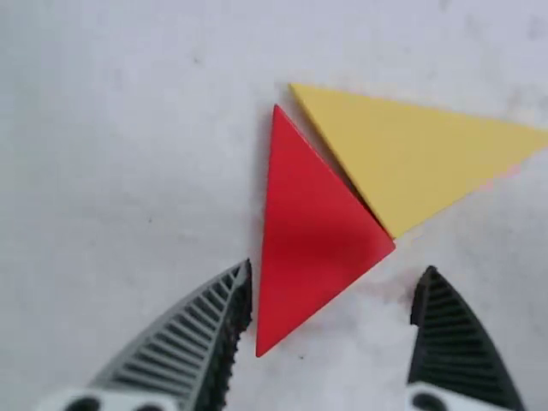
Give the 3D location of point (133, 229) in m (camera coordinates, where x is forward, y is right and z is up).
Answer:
(0.149, -0.054, -0.009)

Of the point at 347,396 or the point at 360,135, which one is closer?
the point at 360,135

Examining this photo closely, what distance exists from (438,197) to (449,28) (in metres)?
0.060

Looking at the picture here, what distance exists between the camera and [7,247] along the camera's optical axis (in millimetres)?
151

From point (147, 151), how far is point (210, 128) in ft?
0.083

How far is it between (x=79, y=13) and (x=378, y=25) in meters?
0.107

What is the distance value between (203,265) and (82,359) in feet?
0.210

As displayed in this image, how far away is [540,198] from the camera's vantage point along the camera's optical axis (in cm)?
14.3

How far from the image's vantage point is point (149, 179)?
0.480ft

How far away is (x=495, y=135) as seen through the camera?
13.0cm

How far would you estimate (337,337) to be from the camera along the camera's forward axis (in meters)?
0.153

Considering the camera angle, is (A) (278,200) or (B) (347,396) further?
(B) (347,396)

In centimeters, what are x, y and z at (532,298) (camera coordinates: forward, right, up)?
(14.9, 9.9, -3.6)

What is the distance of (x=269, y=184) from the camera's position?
0.137 m

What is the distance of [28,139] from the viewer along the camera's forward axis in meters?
0.145

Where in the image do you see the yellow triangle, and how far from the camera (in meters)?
(411, 150), 0.132 meters

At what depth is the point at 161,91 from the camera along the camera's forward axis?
142 millimetres
